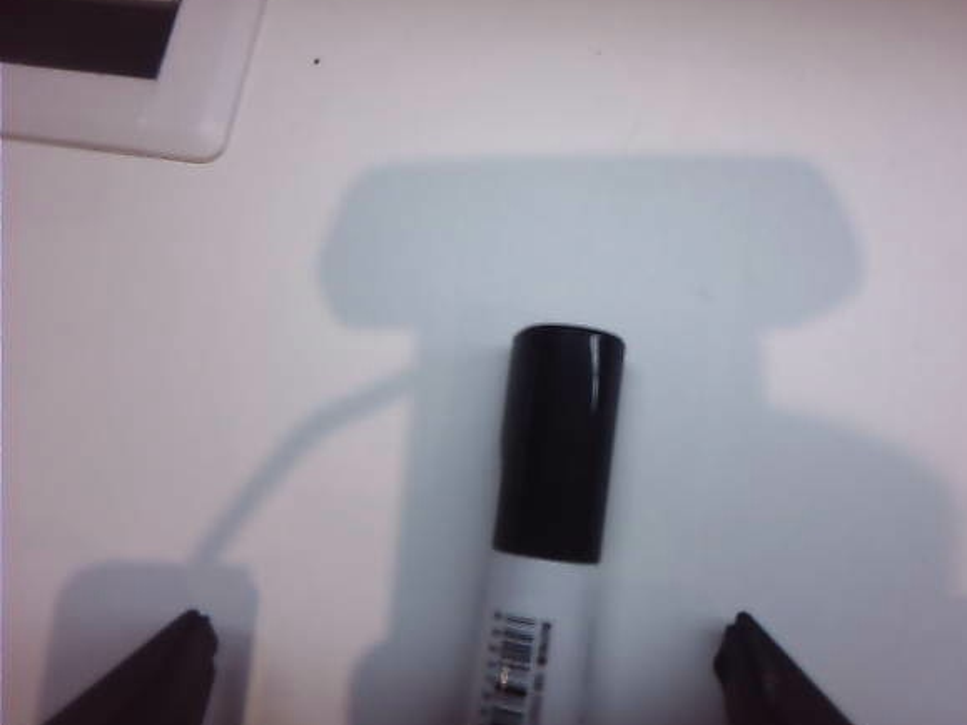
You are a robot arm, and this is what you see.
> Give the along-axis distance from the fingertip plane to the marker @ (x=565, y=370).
About 24 mm
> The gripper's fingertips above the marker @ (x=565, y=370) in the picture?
No
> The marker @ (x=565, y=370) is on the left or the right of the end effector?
Right
